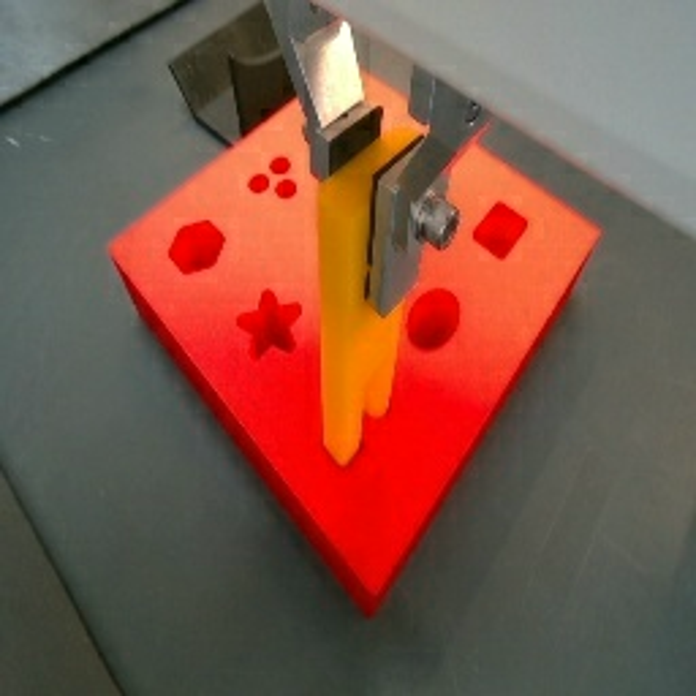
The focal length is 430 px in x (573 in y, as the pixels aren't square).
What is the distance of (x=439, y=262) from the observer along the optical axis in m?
0.262

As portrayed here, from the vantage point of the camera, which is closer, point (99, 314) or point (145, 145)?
point (99, 314)

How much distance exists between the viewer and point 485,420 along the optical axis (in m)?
0.218

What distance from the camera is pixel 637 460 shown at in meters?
0.258

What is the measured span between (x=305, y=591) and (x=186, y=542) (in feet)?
0.236

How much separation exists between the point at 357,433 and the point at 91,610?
0.164 meters

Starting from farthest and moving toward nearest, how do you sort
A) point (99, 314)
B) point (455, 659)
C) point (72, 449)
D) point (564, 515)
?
1. point (99, 314)
2. point (72, 449)
3. point (564, 515)
4. point (455, 659)

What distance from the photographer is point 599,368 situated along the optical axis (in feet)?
0.939

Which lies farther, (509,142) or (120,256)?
(509,142)

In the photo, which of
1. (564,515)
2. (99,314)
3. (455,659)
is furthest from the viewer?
(99,314)

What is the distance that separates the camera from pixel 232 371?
0.232 metres

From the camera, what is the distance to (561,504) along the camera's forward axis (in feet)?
0.812

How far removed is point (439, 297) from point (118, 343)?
8.74 inches

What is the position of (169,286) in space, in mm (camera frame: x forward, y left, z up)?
(257, 103, 29)

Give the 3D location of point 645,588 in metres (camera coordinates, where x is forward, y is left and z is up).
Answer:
(0.227, -0.165, -0.096)

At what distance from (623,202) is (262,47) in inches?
14.14

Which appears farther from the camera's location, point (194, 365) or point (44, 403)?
point (44, 403)

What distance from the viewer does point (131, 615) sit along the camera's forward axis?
225 mm

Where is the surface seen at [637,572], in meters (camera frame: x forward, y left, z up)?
(0.231, -0.163, -0.091)

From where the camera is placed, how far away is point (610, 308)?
0.308 metres

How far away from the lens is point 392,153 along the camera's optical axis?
12.5 cm

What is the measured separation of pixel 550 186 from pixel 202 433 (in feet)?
1.050

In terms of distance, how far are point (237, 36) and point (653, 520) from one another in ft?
1.489
